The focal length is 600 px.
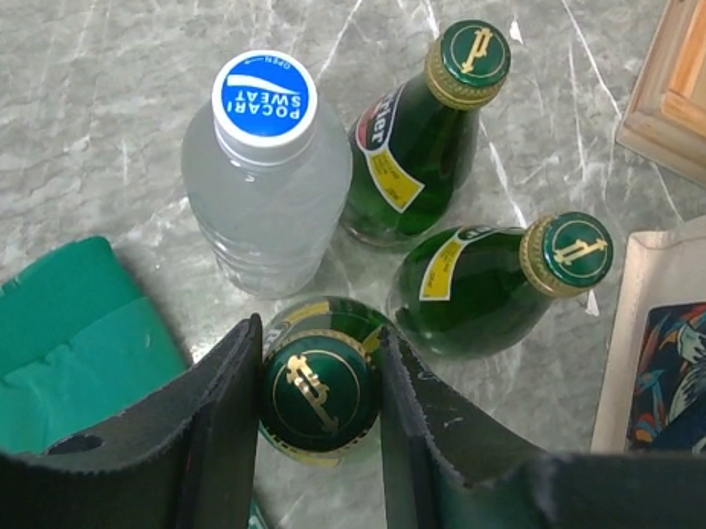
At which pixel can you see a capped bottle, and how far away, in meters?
(316,389), 0.100 meters

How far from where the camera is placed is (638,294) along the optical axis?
389 mm

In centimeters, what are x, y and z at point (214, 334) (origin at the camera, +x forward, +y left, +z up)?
(35.6, 8.3, -4.2)

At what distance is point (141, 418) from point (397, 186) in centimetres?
20.2

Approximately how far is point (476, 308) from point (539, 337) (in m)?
0.148

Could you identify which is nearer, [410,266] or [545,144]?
[410,266]

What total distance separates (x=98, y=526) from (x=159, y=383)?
0.287 m

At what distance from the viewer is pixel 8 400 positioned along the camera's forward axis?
0.284 m

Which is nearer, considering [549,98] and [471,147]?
[471,147]

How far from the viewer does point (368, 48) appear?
0.401 m

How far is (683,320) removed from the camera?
0.316 meters

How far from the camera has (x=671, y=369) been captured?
304 millimetres

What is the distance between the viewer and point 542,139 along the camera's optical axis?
406mm

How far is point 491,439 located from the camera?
0.262ft

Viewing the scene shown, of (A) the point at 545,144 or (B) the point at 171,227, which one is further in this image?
(A) the point at 545,144

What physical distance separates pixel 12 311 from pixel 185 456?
27.6cm

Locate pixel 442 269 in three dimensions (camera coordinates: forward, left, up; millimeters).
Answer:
(264, -40, -2)

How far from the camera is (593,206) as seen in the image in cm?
40.2
